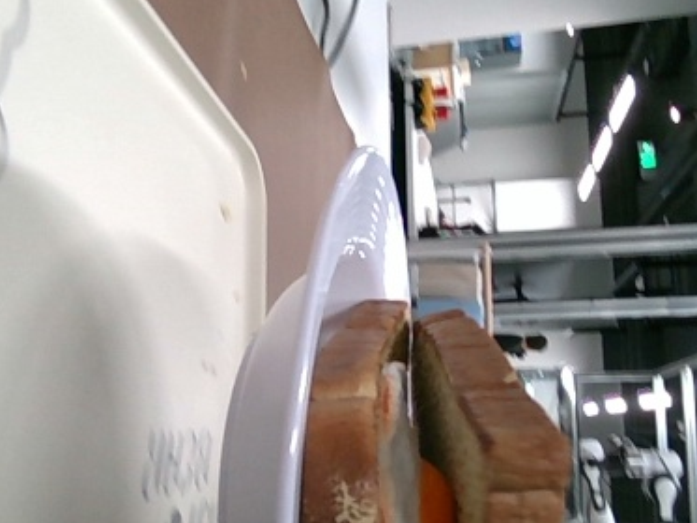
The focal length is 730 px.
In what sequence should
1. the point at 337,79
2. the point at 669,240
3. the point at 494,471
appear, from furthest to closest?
1. the point at 669,240
2. the point at 337,79
3. the point at 494,471

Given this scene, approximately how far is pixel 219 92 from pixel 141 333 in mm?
192

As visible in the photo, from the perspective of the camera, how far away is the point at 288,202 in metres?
0.613

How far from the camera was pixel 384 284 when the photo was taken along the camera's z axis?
0.279m

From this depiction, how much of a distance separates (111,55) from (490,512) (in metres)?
0.240

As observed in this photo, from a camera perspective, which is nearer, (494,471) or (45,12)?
(494,471)

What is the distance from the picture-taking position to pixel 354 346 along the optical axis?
0.691 ft

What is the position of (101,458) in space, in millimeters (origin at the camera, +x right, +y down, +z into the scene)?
(-96, 77, 274)

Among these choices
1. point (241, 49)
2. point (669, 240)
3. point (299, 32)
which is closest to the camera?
point (241, 49)

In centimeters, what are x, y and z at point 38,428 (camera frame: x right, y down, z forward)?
(-10.4, 5.6, 23.5)

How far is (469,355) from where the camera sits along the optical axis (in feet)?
0.739

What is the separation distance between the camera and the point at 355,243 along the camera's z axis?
244 mm

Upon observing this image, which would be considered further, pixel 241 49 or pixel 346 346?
pixel 241 49

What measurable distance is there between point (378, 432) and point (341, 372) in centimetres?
2.0

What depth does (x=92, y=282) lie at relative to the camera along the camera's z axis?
278mm

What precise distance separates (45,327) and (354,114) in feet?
2.697

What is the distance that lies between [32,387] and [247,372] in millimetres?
80

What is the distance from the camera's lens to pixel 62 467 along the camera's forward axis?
9.73 inches

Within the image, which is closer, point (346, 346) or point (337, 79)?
point (346, 346)

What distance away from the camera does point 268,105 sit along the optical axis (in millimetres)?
562

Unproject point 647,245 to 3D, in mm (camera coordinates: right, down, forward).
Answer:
(554, -28, 1363)

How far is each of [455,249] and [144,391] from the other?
1.004 metres

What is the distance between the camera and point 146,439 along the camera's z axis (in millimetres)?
313
